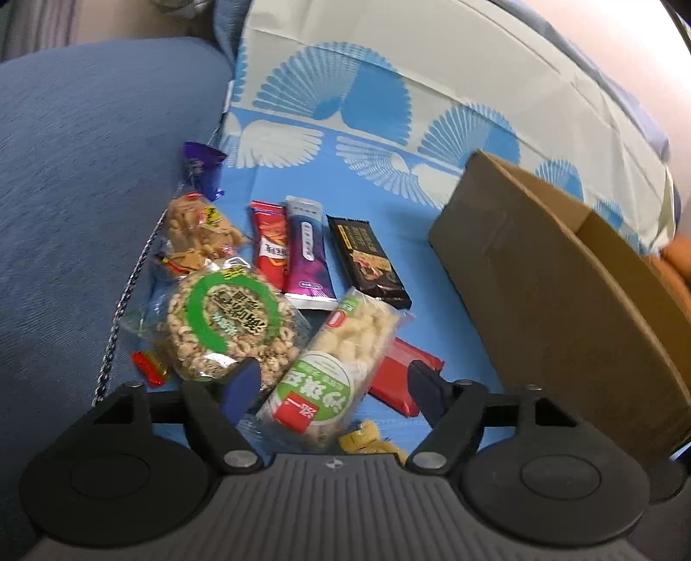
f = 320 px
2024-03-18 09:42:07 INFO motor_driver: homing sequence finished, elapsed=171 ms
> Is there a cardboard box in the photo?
Yes, there is.
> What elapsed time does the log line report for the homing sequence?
171 ms
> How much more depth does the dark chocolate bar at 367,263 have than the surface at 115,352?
5.8 inches.
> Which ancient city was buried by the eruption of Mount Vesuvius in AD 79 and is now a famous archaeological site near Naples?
Pompeii
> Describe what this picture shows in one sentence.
A black two-fingered gripper faces an assortment of wrapped snacks lying on a blue and white patterned cloth, with an open cardboard box to the right.
